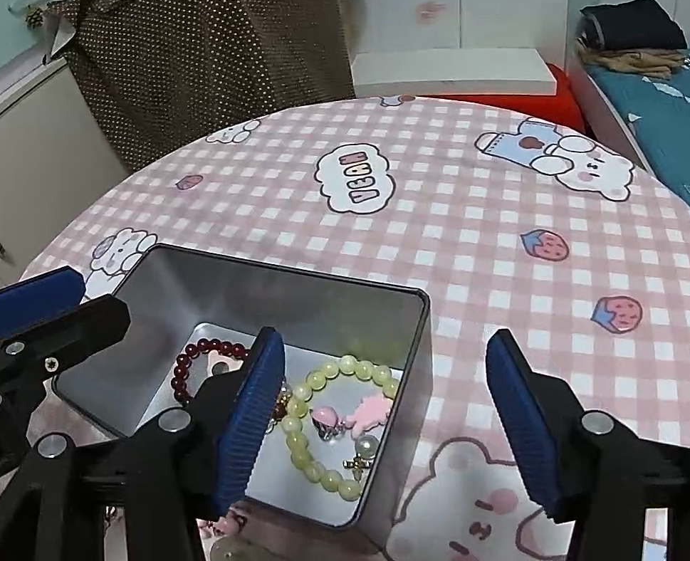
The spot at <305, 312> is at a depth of 8.0 in.
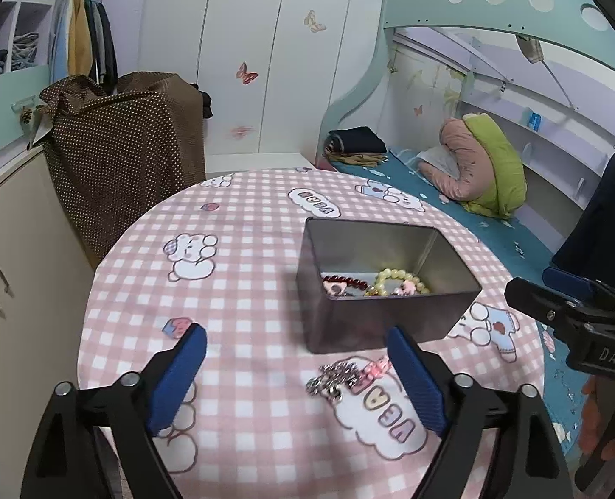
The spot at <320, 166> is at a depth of 61.8 in.
